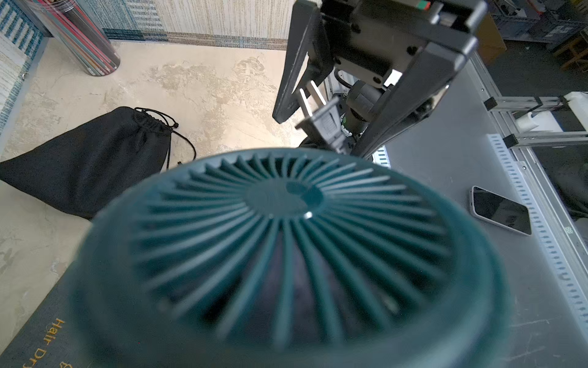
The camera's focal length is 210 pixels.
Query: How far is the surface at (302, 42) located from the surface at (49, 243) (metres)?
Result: About 0.519 meters.
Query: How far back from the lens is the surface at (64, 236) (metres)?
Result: About 0.369 meters.
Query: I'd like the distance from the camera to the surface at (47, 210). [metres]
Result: About 0.380 meters.
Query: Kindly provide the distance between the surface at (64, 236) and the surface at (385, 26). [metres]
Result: About 0.550 meters.
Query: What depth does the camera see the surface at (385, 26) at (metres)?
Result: About 0.127 meters.
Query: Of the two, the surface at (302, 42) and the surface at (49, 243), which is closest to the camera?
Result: The surface at (302, 42).
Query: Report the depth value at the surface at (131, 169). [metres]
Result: About 0.366 meters.
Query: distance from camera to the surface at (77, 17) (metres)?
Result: About 0.406 meters.
